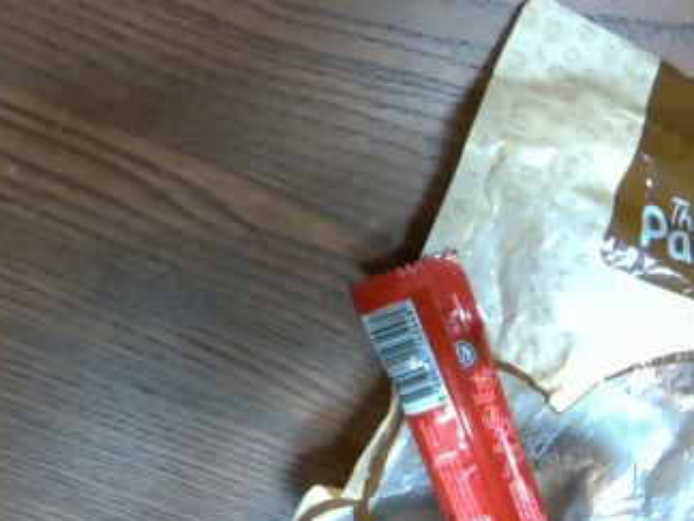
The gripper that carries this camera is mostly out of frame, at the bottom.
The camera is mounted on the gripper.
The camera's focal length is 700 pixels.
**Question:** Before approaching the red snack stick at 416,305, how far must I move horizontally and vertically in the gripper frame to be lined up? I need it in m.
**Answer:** Move the gripper 0.028m right and 0.026m down.

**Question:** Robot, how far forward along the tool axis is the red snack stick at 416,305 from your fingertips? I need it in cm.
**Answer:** Around 10.5cm forward.

